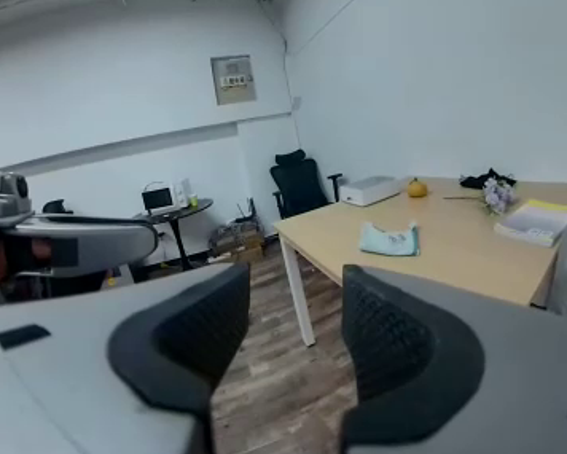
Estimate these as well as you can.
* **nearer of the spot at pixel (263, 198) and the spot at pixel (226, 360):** the spot at pixel (226, 360)
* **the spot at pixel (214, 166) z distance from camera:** 2.54 m
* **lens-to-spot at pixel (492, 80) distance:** 0.75 m
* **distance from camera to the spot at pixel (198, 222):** 2.65 m
